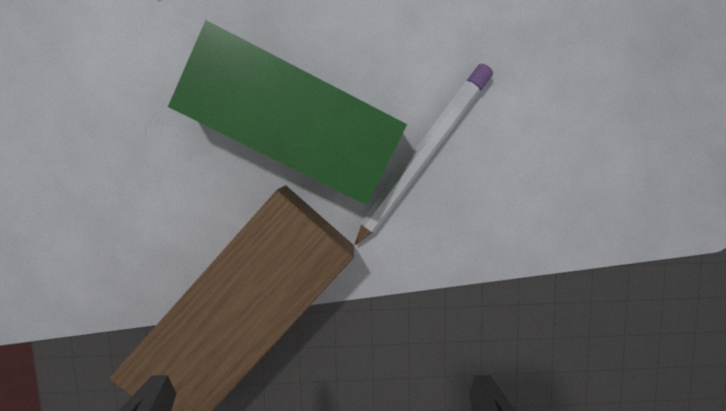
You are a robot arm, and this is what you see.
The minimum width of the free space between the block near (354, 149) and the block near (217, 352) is 1.2 cm.
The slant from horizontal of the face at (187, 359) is 0 deg.
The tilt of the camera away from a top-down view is 8 deg.
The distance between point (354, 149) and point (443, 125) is 5.1 cm.
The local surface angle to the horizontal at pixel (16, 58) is 0 deg.
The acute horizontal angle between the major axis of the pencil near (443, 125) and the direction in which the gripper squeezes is 54 deg.
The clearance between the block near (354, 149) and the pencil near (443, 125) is 0.6 cm.
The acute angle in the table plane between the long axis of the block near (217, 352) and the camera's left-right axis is 48 deg.
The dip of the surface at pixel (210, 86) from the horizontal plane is 0 deg.
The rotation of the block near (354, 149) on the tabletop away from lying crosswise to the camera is 27 deg.
